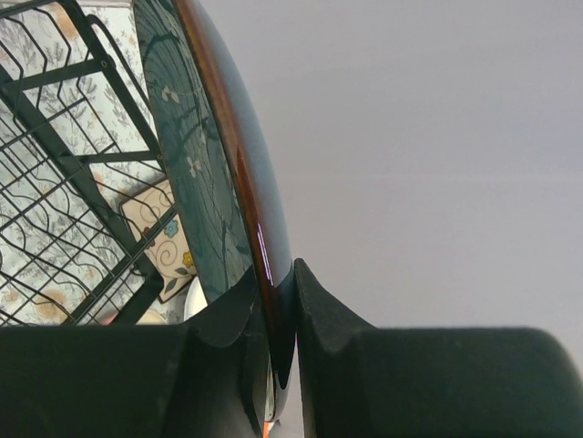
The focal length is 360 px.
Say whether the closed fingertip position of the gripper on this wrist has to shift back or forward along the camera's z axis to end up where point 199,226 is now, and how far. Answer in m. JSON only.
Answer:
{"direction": "forward", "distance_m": 0.038}

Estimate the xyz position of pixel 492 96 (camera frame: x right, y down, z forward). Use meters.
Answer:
(0.289, -0.174, 0.490)

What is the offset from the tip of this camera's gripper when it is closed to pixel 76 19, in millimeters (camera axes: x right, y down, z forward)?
(-171, -186, 144)

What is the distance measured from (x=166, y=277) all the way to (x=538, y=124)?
2.112ft

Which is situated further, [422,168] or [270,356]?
[422,168]

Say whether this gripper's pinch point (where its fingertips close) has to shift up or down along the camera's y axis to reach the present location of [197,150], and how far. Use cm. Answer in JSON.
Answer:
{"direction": "up", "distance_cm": 5.0}

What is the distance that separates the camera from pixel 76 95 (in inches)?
20.54

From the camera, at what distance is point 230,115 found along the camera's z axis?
108mm

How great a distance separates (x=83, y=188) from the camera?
1.657 feet

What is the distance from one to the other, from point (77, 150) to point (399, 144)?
0.498 meters

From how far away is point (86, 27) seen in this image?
0.297 metres

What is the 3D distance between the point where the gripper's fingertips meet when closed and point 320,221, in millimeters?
574

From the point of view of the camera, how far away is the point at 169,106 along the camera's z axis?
0.529 feet

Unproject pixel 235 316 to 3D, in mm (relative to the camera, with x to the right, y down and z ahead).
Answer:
(-12, 22, 85)

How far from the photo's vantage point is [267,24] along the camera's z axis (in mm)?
594

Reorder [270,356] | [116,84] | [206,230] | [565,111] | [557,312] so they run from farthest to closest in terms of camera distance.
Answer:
1. [557,312]
2. [565,111]
3. [116,84]
4. [206,230]
5. [270,356]

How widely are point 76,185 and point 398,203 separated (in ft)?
1.675

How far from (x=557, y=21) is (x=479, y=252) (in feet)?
1.102

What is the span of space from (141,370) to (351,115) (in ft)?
2.001

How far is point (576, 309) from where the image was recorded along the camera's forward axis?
55.7 cm

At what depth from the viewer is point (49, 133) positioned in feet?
1.501

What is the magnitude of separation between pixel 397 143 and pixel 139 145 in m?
0.438

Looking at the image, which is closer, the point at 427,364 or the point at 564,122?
the point at 427,364

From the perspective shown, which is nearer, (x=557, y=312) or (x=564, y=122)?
(x=564, y=122)

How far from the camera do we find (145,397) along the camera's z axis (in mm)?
30

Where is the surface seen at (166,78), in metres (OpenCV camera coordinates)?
(-0.051, -0.062, 0.153)

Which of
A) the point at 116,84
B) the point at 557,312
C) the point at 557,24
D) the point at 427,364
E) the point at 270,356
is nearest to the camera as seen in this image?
the point at 427,364
